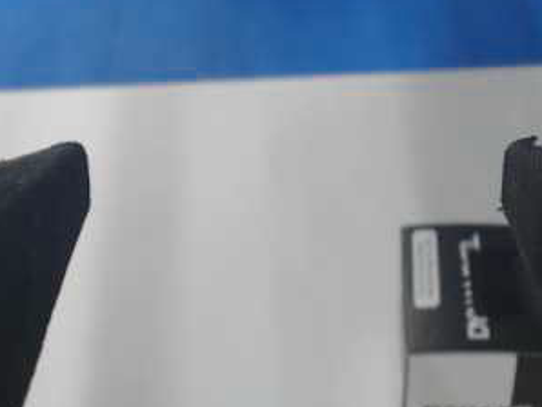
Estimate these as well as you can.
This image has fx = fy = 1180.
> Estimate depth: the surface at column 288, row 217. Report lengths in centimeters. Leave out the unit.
49.2
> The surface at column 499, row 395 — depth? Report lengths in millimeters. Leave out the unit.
378
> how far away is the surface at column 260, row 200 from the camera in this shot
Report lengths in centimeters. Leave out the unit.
50.1
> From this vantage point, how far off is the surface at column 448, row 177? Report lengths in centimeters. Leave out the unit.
50.5
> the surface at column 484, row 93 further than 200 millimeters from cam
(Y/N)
Y.
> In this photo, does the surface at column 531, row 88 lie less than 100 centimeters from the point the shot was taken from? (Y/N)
Y.
